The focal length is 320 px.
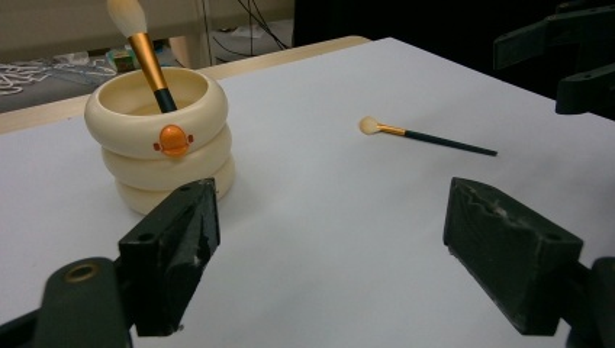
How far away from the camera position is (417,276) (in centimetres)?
24.5

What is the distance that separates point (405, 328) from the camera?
0.701 feet

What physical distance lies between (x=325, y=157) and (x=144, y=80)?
0.190m

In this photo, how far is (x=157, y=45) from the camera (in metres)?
2.241

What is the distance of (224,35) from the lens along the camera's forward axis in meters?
2.511

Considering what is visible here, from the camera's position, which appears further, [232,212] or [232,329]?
[232,212]

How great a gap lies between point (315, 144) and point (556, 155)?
29.2 centimetres

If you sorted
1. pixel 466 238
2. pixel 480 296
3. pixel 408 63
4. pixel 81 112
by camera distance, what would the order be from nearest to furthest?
pixel 466 238, pixel 480 296, pixel 81 112, pixel 408 63

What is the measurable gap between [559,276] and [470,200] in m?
0.025

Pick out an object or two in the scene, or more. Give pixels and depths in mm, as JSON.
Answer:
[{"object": "holder", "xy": [158, 137], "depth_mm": 209}]

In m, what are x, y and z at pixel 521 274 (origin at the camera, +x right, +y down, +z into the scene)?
(0.046, 0.022, 0.068)

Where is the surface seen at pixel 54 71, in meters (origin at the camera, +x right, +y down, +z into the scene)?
(-1.572, -0.638, 1.936)

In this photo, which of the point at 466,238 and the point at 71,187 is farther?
the point at 71,187

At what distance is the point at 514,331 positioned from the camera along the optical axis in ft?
0.710

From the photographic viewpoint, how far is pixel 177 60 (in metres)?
2.112

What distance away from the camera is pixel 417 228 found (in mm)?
281

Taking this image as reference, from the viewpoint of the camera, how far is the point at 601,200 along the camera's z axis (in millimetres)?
321

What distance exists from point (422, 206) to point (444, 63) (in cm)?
39.3
